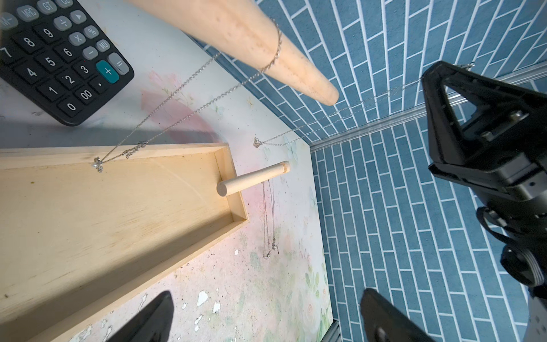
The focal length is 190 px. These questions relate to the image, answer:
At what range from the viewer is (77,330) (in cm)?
16.9

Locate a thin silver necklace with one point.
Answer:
[326, 121]

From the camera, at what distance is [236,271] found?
1.231ft

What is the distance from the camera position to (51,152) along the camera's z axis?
0.166m

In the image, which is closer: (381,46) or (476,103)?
(476,103)

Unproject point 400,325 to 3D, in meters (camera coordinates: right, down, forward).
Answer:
(0.048, 0.047, 0.068)

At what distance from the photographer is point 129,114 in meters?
0.261

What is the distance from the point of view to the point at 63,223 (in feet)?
0.619

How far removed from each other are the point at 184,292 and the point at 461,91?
0.384m

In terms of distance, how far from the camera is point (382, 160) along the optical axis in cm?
77.8

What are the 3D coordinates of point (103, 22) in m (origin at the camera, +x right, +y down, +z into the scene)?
(-0.217, -0.200, 0.255)

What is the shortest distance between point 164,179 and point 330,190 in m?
0.742

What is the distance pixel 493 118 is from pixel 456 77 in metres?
0.042

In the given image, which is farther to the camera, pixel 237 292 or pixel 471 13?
pixel 471 13

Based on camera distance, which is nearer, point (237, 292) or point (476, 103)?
point (476, 103)

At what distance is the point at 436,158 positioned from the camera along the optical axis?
18.5 cm

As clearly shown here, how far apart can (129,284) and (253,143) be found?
37.3cm

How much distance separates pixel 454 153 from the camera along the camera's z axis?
160 mm
